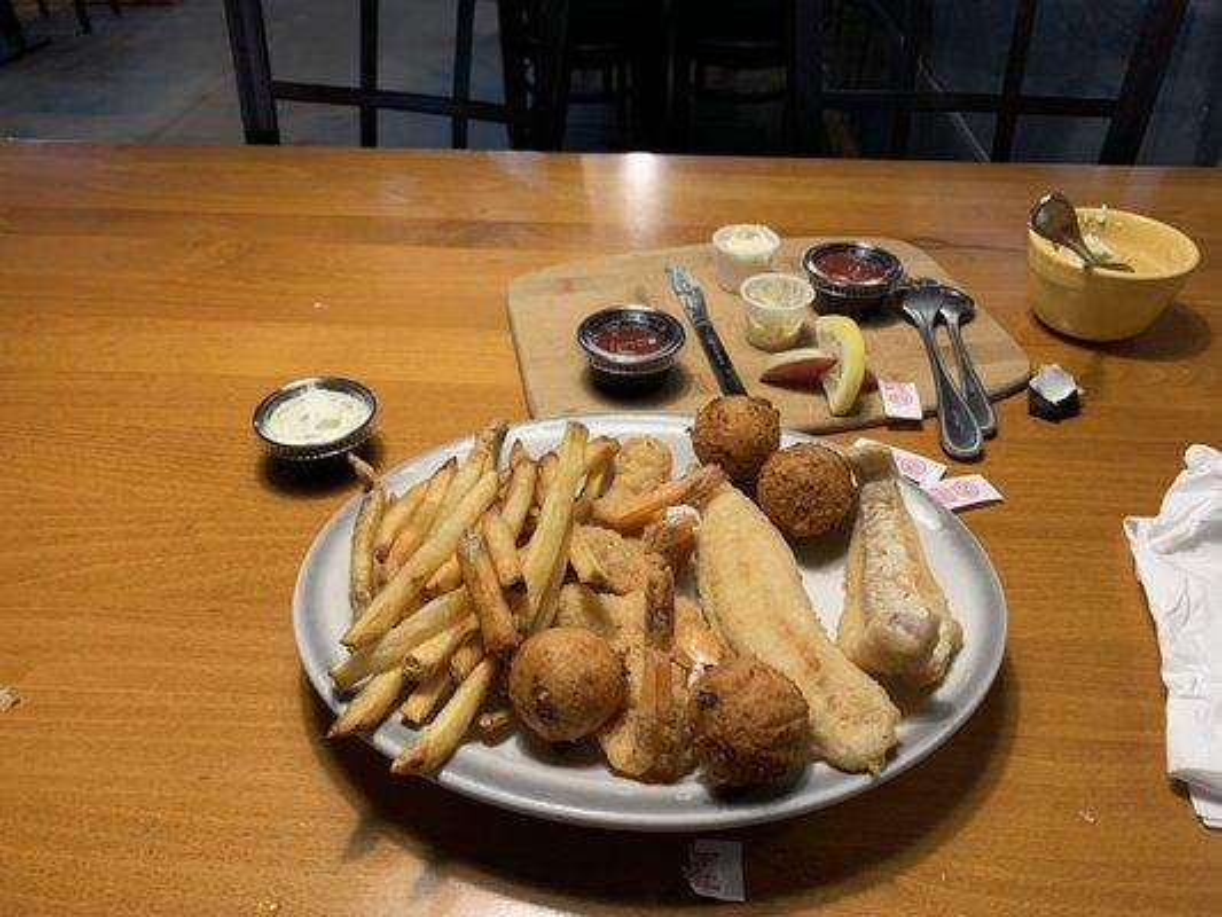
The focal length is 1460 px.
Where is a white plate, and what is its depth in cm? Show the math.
Location: (583, 766)
Endpoints: (308, 670), (996, 670)
Size in pixels = 996 - 308 = 688 px
Physical size: about 29.6 cm
Depth = focal length * physical size / size in pixels = 1460 * 29.6 / 688 = 62.8 cm
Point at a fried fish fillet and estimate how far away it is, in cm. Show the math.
Location: (787, 631)
Endpoints: (705, 507), (881, 766)
Size in pixels = sqrt((881 - 705)^2 + (766 - 507)^2) = 313 px
Physical size: about 14.3 cm
Depth = focal length * physical size / size in pixels = 1460 * 14.3 / 313 = 66.7 cm
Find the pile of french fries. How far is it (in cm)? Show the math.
Location: (461, 583)
Endpoints: (347, 734), (572, 422)
Size in pixels = sqrt((572 - 347)^2 + (734 - 422)^2) = 385 px
Physical size: about 17.2 cm
Depth = focal length * physical size / size in pixels = 1460 * 17.2 / 385 = 65.2 cm
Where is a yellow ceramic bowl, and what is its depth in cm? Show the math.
Location: (1110, 287)
Endpoints: (1028, 301), (1197, 253)
Size in pixels = sqrt((1197 - 1028)^2 + (301 - 253)^2) = 176 px
Physical size: about 11.4 cm
Depth = focal length * physical size / size in pixels = 1460 * 11.4 / 176 = 94.6 cm
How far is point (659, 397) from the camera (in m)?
0.92
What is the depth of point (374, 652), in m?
0.64
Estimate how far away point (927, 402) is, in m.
0.91
